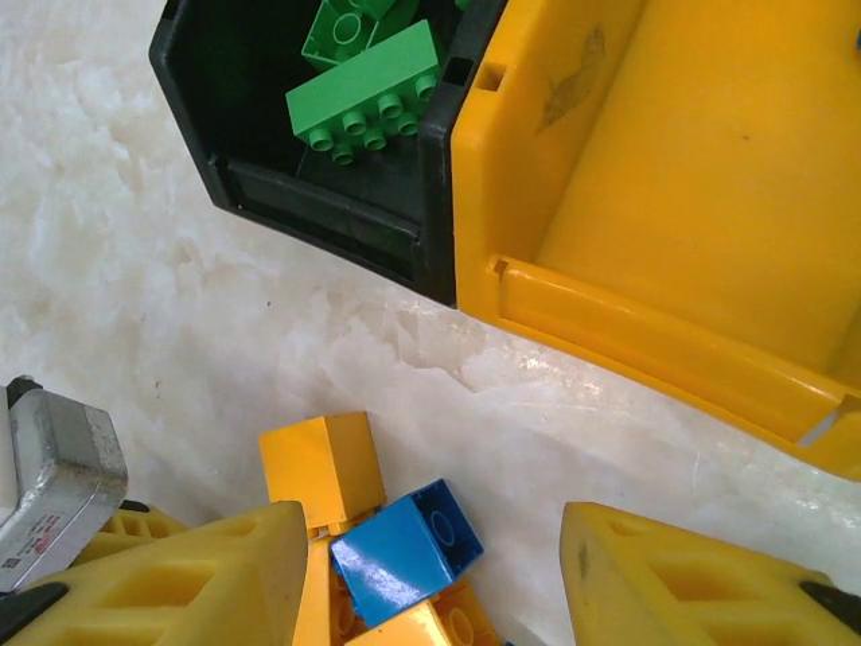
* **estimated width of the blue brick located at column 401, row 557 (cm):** 3.1
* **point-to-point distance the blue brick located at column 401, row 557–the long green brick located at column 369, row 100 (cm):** 16.4
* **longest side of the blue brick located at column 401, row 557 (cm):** 4.8
